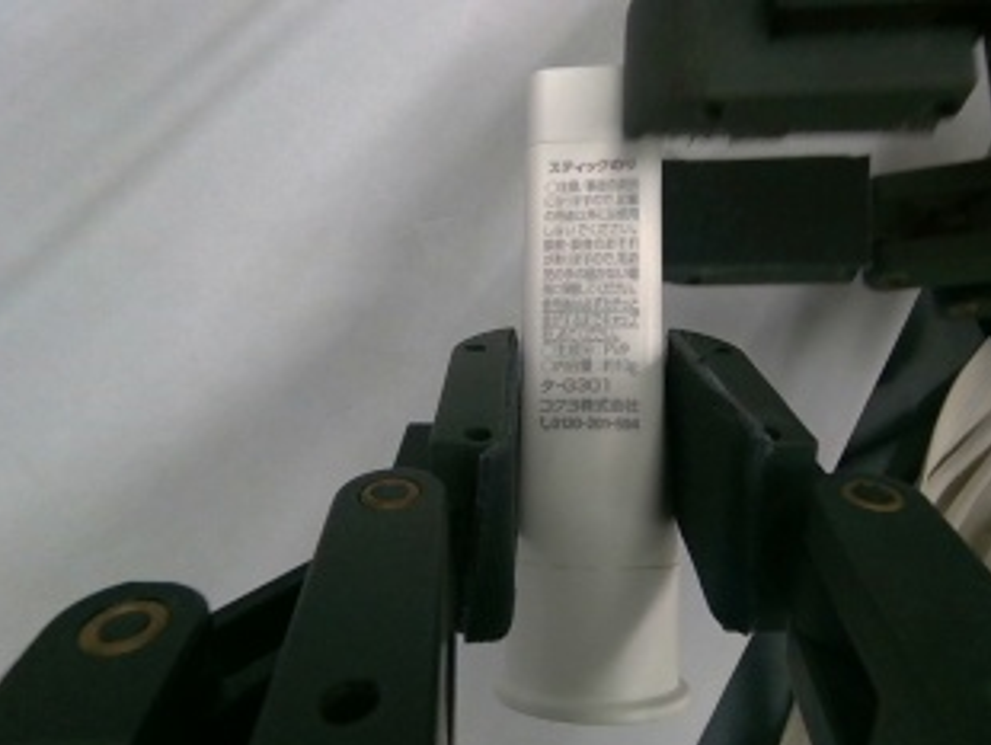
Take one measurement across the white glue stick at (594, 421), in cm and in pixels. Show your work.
Real size ~ 8.2 cm
Endpoints: (594, 68), (594, 721)
Size in pixels = 721 - 68 = 653 px
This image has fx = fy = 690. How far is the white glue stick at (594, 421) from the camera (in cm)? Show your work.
Distance = focal length * real size / size in pixels = 690 * 8.2 / 653 = 8.7 cm
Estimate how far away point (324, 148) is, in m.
0.135
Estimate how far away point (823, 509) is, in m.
0.069
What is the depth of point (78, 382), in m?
0.113
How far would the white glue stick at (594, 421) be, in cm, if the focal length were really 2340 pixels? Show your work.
Distance = focal length * real size / size in pixels = 2340 * 8.2 / 653 = 29.4 cm
